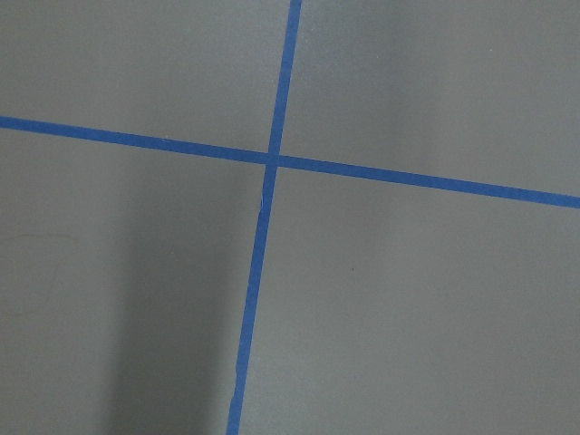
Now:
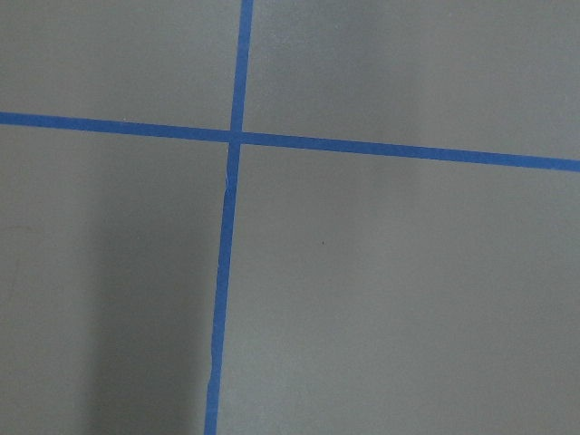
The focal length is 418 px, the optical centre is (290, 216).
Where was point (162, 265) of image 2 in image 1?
[194, 281]
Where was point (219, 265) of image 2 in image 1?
[249, 284]
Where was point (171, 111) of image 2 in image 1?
[212, 130]
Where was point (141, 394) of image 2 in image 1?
[165, 406]
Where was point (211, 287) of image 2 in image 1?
[240, 305]
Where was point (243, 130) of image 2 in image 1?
[280, 153]
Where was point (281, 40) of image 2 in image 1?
[322, 67]
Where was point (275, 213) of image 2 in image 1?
[307, 236]
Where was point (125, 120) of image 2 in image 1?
[167, 137]
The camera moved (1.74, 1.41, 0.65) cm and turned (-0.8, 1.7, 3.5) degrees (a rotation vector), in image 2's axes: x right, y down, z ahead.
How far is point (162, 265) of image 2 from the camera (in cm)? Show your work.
In image 1: (194, 281)
Lens distortion: small
With the camera's turn undone = (194, 281) rotated by (0.8, -1.7, -3.5) degrees = (185, 282)
Parallax in x = 185 - 162 = 23 px
Pixels from centre = 185 - 290 = -105 px
Depth = (focal length * move right - pixels from centre * move ahead) / parallax = (418 * 1.74 - (-105) * 0.65) / 23 = (727.32 - (-68.25)) / 23 = 795.57 / 23 = 34.6 cm
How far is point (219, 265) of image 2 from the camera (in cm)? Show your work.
In image 1: (249, 284)
Lens distortion: small
With the camera's turn undone = (249, 284) rotated by (0.8, -1.7, -3.5) degrees = (241, 281)
Parallax in x = 241 - 219 = 22 px
Pixels from centre = 241 - 290 = -49 px
Depth = (focal length * move right - pixels from centre * move ahead) / parallax = (418 * 1.74 - (-49) * 0.65) / 22 = (727.32 - (-31.85)) / 22 = 759.17 / 22 = 34.5 cm
